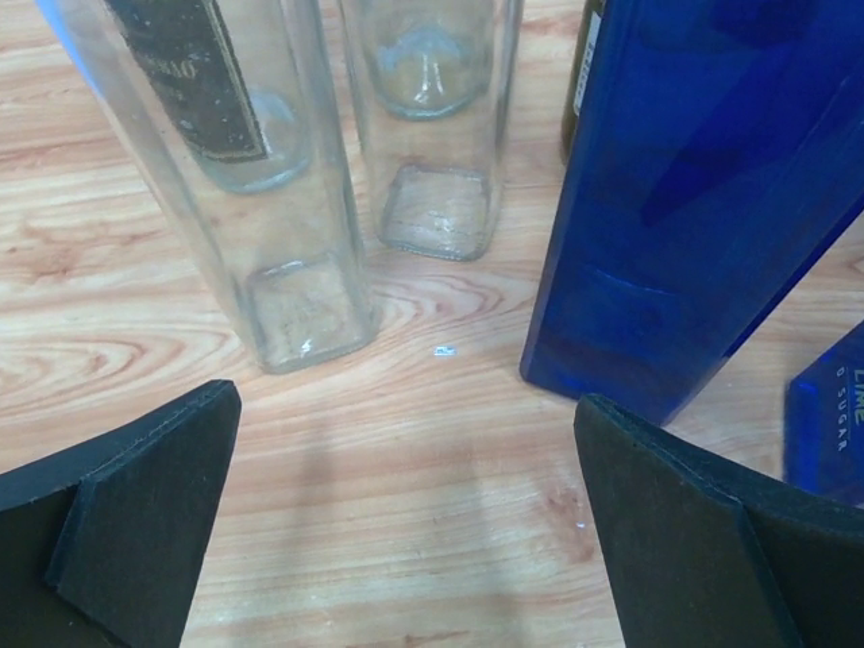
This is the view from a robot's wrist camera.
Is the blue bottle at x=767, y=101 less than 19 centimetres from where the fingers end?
yep
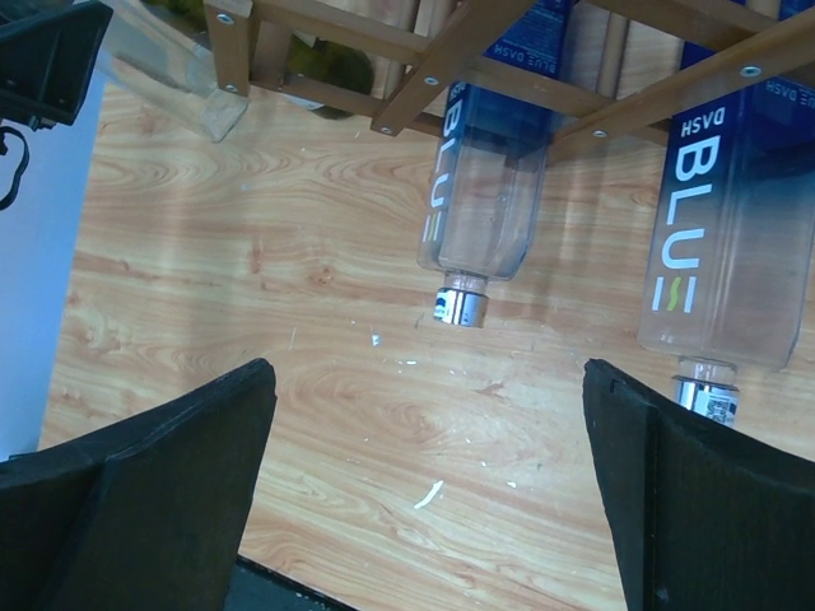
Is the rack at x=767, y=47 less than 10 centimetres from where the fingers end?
nope
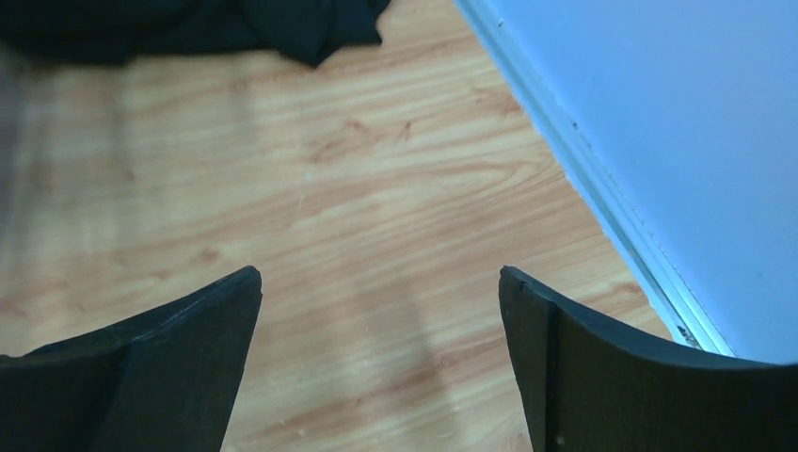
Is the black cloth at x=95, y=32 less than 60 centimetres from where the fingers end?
yep
